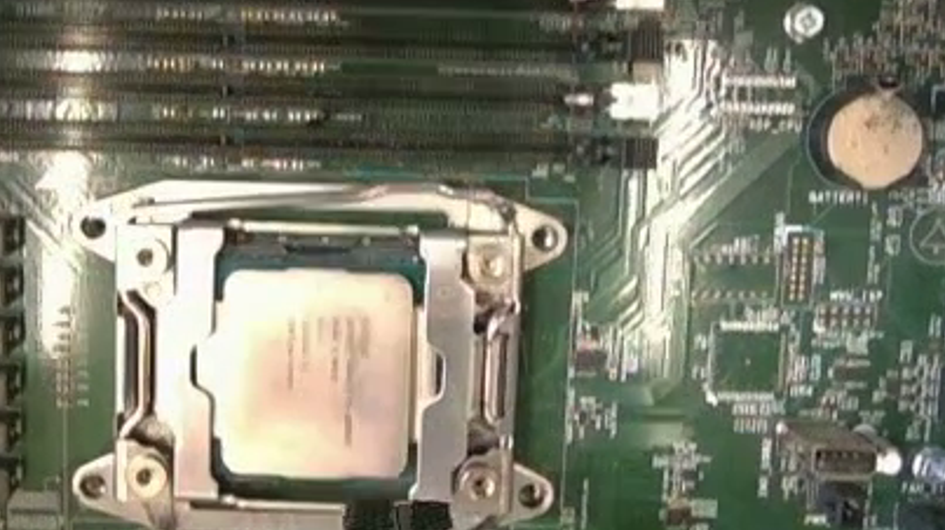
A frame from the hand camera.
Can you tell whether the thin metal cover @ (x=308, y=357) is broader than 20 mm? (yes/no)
Yes
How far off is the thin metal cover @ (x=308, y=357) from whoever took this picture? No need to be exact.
From where the picture was taken, the thin metal cover @ (x=308, y=357) is about 19 cm away.
